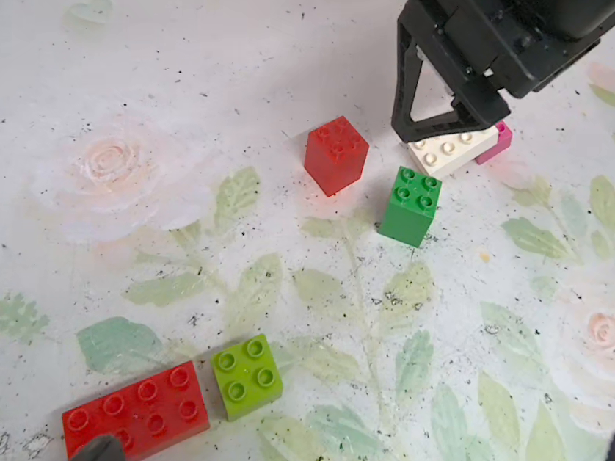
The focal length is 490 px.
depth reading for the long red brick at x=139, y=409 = 247mm
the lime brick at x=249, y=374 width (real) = 31mm
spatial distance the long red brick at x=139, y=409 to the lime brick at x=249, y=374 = 54mm
